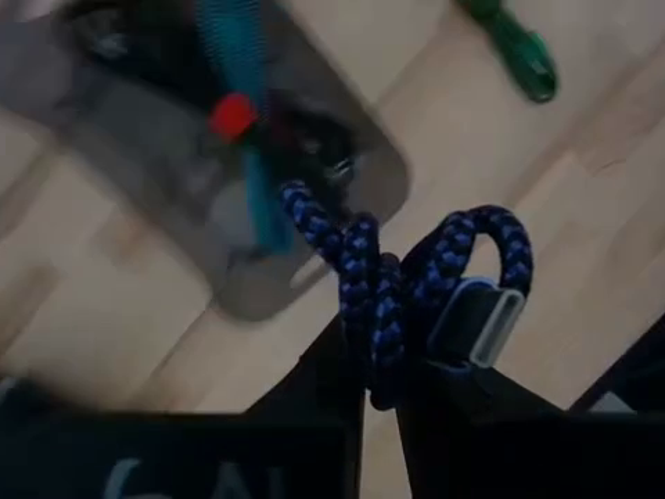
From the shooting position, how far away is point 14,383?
335 mm

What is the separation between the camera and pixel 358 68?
12.09 inches

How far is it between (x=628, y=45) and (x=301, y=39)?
244 millimetres

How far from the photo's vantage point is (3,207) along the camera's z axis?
0.302 m

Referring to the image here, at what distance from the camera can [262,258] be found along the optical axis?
33.9 centimetres

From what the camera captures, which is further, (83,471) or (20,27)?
(20,27)

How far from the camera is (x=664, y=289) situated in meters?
0.402

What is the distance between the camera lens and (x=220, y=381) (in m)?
0.367

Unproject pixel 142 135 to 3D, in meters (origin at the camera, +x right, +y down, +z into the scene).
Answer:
(-0.127, -0.076, 0.301)

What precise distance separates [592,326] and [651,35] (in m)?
0.242

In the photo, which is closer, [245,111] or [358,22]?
[245,111]

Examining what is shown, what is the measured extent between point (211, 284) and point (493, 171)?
233 millimetres

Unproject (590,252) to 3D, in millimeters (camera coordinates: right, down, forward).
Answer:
(222, 3, 379)

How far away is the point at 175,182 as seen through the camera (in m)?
0.313

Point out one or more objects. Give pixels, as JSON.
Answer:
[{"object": "metal plug", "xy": [484, 320]}]

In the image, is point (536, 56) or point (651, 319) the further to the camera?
point (651, 319)

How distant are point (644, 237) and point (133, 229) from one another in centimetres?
41.7

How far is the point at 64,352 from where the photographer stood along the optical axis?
0.340m
